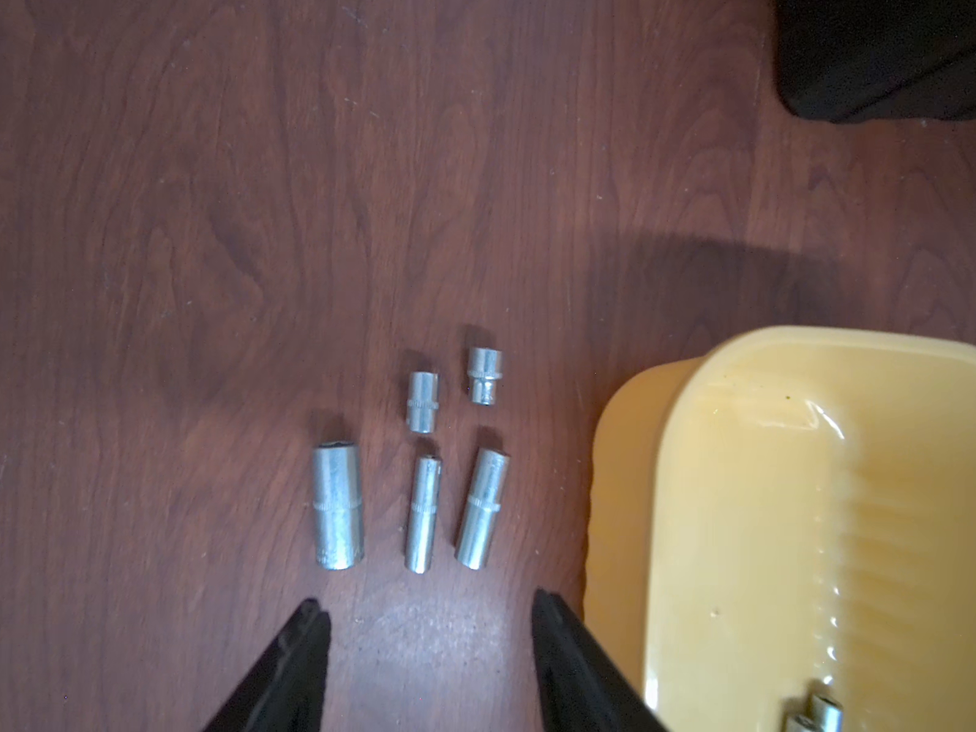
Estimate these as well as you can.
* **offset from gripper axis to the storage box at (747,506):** 0.159 m to the right and 0.064 m down
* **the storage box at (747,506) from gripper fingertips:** 0.197 m
